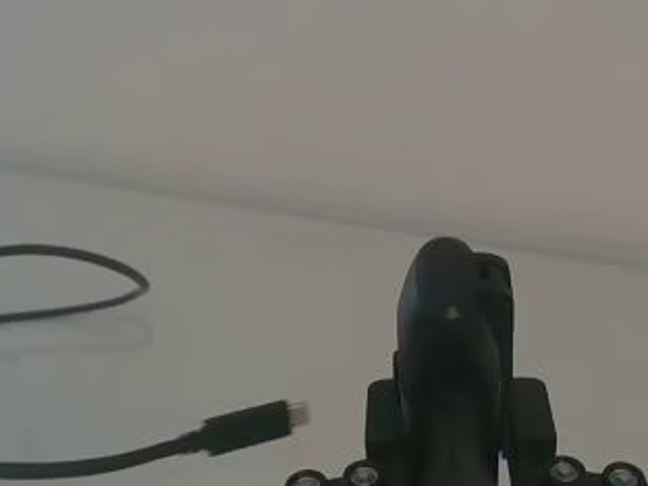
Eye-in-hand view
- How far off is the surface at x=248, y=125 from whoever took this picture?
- Depth: 27 inches.
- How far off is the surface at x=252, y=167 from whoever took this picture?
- Depth: 27 inches.
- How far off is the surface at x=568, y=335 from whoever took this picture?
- Depth: 19 inches.
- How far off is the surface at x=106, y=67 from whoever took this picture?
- Depth: 28 inches.
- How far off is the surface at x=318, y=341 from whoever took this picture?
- Depth: 19 inches.
